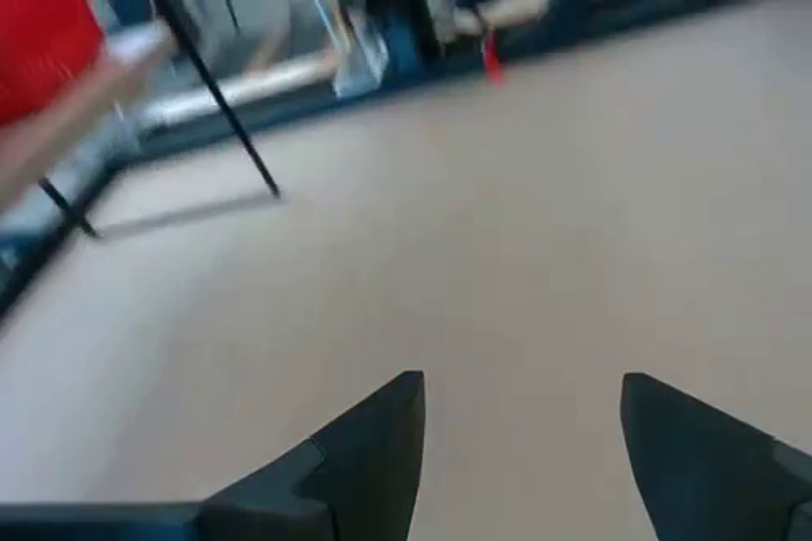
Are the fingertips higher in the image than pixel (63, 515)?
yes
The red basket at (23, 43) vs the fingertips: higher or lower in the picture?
higher
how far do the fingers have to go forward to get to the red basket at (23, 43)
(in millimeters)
225 mm
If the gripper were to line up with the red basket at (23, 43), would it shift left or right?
left
